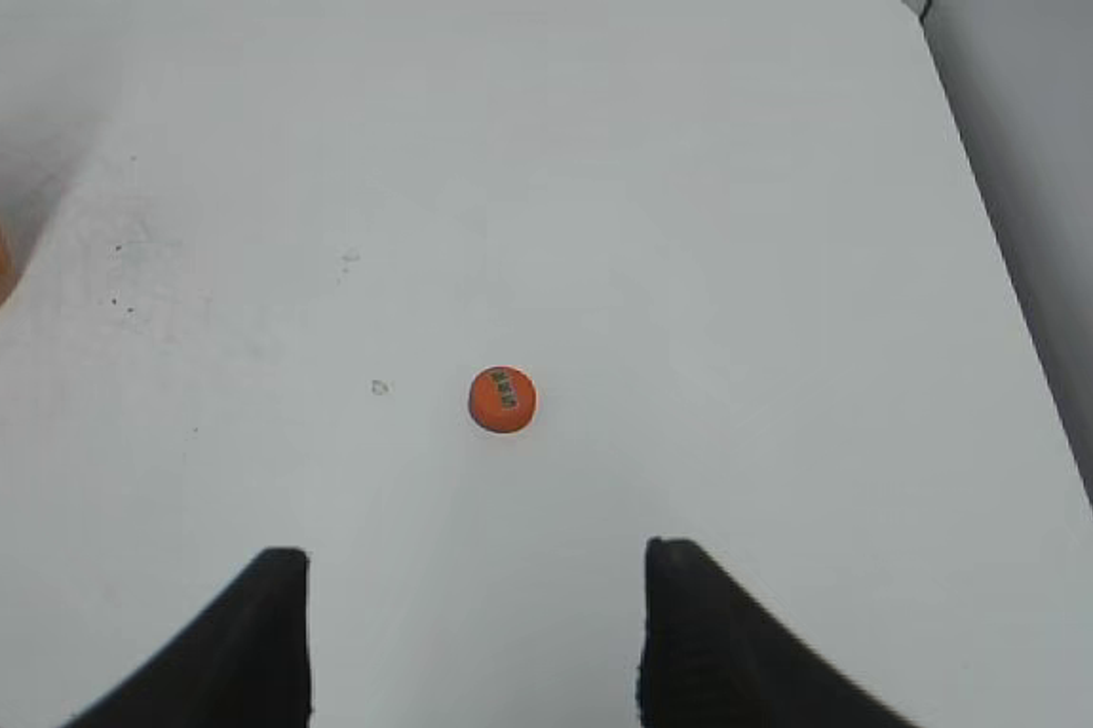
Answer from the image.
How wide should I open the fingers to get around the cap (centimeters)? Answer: 3.0 centimetres
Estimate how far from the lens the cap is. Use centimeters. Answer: 40.1 centimetres
